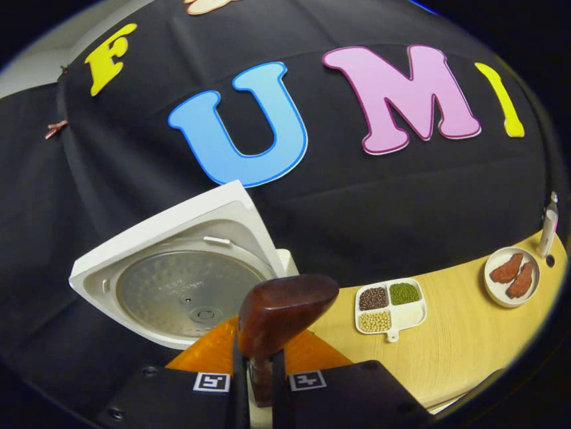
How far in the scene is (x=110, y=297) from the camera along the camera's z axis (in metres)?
0.168

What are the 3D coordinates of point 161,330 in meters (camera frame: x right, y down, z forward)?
(-0.165, 0.183, 0.216)

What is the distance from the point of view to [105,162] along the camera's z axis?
47.5cm

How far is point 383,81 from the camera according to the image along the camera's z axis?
13.77 inches

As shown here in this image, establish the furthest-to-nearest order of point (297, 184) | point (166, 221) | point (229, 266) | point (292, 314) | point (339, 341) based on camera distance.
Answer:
point (297, 184) → point (339, 341) → point (229, 266) → point (166, 221) → point (292, 314)

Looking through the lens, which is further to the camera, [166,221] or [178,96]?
[178,96]

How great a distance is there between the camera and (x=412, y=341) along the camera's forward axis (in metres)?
0.288

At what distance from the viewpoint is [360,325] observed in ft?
1.226

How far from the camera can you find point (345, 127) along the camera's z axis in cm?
41.5

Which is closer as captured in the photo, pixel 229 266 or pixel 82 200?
pixel 229 266

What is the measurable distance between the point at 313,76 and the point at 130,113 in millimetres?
502

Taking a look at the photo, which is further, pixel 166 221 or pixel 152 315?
pixel 152 315

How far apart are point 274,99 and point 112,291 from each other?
1.590 feet

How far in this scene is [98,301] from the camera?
6.01 inches

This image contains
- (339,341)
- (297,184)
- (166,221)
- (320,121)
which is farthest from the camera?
(297,184)

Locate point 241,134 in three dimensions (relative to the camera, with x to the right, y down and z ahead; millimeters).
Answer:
(-96, -211, 456)

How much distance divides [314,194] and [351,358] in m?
0.413

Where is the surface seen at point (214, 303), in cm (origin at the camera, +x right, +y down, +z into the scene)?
(-7.9, 11.8, 21.7)

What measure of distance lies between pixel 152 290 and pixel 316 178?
15.89 inches

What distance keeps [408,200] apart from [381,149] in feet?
0.512

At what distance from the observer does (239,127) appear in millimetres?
448

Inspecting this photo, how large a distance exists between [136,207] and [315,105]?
0.604m

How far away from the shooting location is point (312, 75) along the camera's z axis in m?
0.369
